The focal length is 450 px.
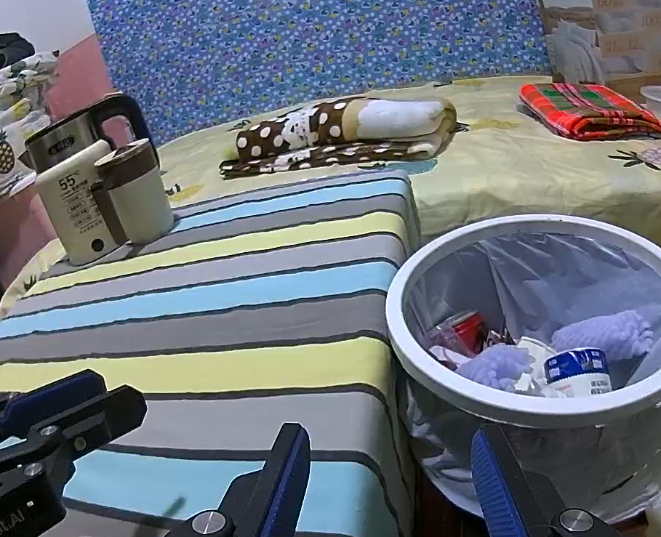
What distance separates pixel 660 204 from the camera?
22.84 inches

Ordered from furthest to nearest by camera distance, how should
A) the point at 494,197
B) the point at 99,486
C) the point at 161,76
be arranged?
the point at 161,76 > the point at 494,197 > the point at 99,486

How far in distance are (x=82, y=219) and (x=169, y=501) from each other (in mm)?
500

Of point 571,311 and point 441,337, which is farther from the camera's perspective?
point 571,311

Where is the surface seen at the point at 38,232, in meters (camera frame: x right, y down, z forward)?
(-0.909, -0.139, 1.175)

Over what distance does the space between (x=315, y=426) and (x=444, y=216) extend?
50.4 cm

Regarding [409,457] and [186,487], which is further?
[409,457]

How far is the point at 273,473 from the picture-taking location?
3.67 inches

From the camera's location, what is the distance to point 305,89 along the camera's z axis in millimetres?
1548

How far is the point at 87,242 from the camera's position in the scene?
603 millimetres

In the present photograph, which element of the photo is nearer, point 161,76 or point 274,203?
point 274,203

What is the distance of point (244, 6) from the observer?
1.402m

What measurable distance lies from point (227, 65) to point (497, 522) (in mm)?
1709

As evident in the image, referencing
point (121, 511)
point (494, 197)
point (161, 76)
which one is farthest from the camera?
point (161, 76)

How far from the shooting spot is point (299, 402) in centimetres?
27.1

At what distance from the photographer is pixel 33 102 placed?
115.4 centimetres

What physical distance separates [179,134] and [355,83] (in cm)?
71.1

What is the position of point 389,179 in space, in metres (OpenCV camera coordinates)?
(0.074, -0.117, 0.570)

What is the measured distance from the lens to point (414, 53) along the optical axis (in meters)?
1.434

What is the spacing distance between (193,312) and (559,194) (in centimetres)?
55.6

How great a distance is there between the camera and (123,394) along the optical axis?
0.543 ft

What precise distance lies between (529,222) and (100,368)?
0.417 meters

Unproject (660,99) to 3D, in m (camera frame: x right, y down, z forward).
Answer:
(0.792, -0.459, 0.834)
